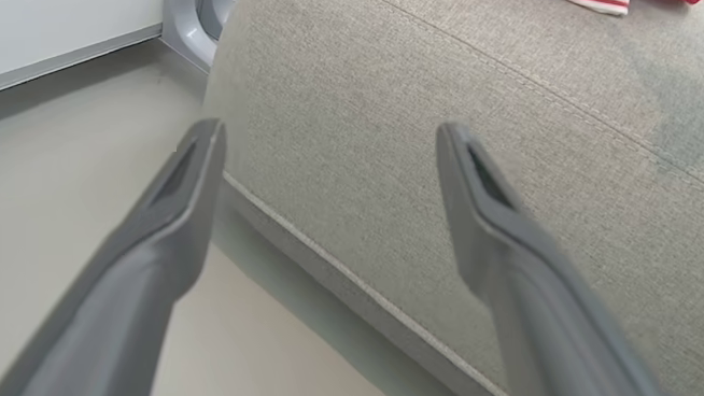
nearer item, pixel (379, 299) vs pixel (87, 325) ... pixel (87, 325)
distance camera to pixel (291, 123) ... 0.394 metres
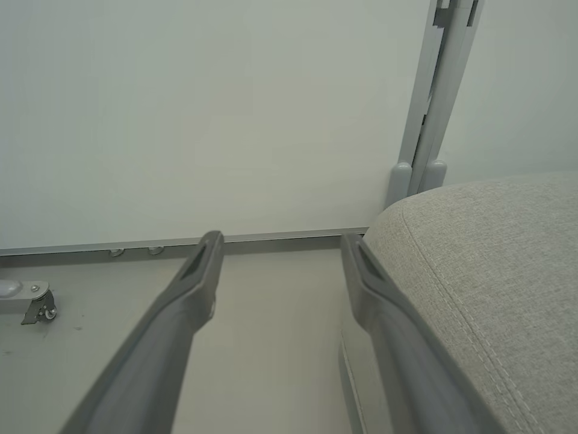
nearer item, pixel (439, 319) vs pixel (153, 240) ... pixel (439, 319)
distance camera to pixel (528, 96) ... 0.529 metres
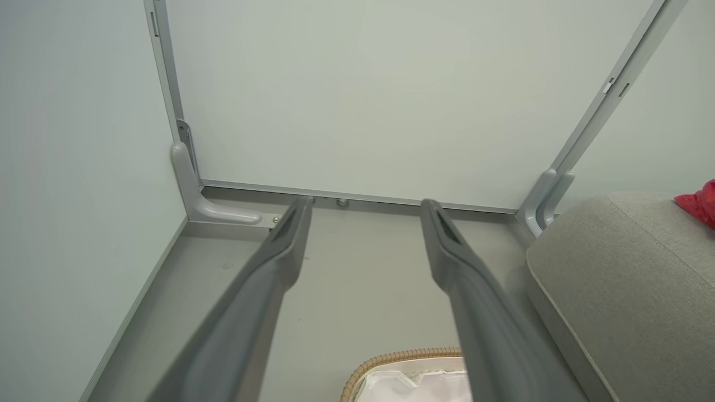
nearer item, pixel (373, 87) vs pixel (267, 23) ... pixel (267, 23)
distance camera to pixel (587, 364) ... 0.454 metres
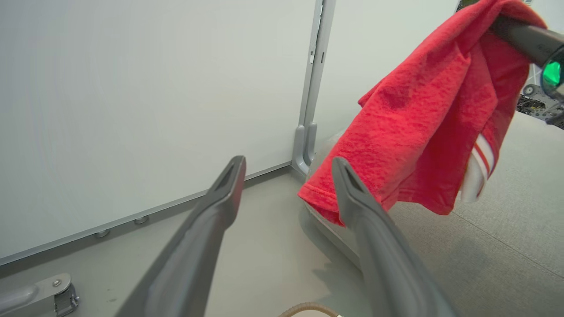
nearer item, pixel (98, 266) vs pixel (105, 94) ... pixel (105, 94)
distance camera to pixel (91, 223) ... 0.516 metres
